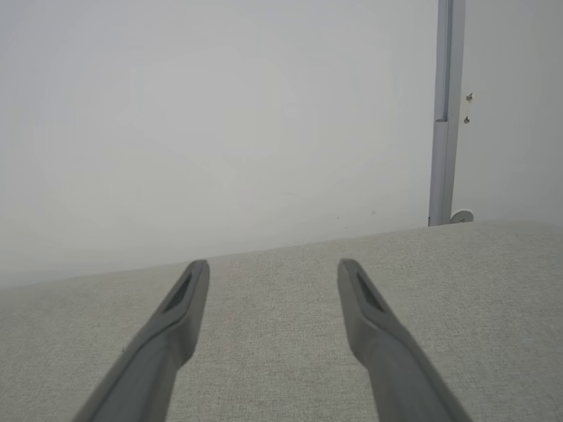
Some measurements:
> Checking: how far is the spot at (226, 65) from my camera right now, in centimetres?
About 46.0 centimetres.
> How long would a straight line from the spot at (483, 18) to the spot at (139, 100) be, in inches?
About 21.7 inches.
